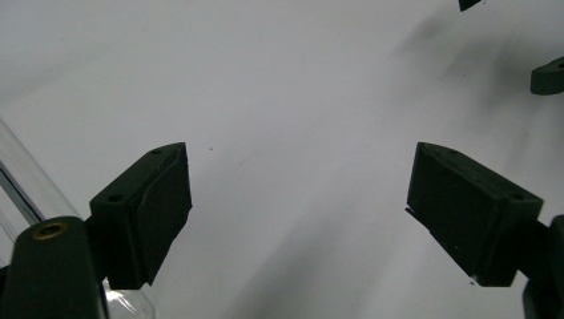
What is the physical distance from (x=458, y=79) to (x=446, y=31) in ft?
0.230

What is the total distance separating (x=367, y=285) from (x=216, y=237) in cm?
8.3

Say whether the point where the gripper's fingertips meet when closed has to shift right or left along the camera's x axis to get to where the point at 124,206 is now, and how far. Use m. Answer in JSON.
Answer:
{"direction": "left", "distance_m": 0.046}

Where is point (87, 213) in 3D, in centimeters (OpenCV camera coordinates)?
(-10.6, 2.9, 15.6)

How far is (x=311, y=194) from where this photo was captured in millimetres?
173

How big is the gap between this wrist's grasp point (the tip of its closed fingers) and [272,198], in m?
0.064

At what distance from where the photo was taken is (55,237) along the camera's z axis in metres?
0.063

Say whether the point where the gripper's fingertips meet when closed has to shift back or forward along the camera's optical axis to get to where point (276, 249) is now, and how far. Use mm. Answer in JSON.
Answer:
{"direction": "forward", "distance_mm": 42}

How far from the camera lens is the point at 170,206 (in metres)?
0.086

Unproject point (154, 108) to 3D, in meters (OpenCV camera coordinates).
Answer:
(-0.088, -0.036, 0.201)

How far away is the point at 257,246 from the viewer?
15.4cm

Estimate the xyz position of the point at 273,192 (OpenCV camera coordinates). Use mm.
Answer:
(-5, 19, 172)

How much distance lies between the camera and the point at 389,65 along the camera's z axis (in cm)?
24.4

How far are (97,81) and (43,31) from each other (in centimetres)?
8.4

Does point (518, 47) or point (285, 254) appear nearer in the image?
point (285, 254)

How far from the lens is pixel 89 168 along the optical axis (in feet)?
0.563

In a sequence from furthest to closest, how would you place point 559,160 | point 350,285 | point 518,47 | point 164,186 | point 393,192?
point 518,47 → point 559,160 → point 393,192 → point 350,285 → point 164,186

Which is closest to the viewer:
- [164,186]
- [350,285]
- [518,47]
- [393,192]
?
[164,186]

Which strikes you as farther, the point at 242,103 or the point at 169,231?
the point at 242,103

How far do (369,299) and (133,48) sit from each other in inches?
9.68

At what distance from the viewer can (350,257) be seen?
0.155 meters

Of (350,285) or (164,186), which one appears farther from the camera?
(350,285)

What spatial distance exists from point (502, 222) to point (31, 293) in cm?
9.8

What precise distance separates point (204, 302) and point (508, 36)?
352mm

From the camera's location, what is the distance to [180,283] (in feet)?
0.463

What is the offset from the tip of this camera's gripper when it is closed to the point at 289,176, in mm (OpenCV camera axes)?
(-5, 8, 67)

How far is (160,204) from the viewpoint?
0.080 meters
